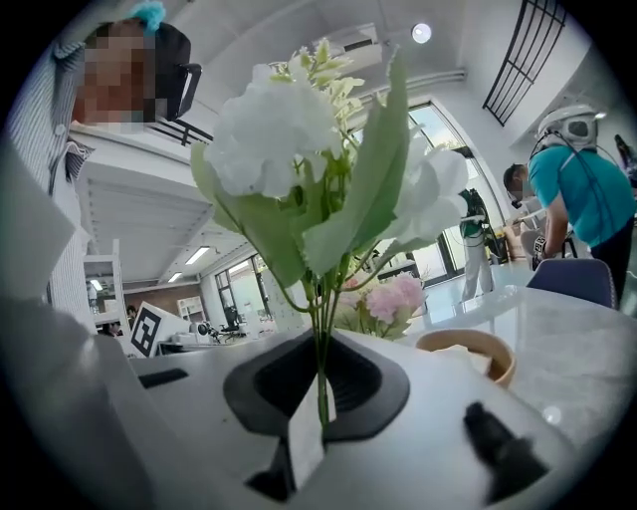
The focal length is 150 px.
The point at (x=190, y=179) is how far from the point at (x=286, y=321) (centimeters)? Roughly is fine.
333 cm

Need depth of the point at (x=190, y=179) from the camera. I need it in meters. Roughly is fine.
1.34 m

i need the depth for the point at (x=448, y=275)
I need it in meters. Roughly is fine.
2.72 m

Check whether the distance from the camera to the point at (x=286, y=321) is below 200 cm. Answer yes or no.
no

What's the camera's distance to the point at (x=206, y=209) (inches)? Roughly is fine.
86 in

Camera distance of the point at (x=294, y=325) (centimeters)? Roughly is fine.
334 cm

